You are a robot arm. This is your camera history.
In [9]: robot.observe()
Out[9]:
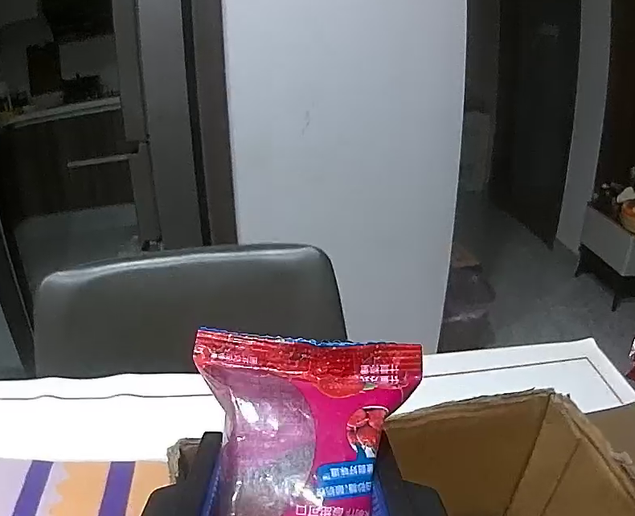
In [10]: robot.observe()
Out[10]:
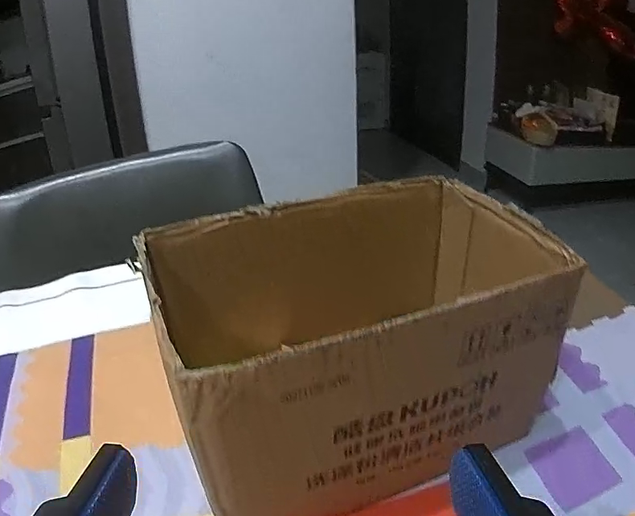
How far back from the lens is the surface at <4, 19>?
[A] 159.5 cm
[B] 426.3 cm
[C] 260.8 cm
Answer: [C]
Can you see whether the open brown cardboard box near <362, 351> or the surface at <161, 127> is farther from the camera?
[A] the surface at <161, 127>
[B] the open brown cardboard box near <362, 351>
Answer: [A]
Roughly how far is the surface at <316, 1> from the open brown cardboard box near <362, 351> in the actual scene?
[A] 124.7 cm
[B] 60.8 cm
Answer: [A]
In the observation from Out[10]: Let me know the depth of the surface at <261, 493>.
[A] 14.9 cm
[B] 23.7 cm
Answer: [B]
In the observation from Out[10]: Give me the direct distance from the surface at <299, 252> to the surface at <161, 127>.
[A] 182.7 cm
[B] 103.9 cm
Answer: [B]
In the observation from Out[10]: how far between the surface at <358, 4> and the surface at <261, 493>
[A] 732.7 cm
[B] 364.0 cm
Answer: [B]
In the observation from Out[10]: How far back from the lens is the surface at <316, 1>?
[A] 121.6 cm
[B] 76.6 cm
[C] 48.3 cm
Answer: [A]
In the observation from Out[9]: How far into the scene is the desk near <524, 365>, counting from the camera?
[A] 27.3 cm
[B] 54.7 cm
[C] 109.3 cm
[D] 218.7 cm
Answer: [B]
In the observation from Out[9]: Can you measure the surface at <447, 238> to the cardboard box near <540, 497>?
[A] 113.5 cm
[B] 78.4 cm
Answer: [A]
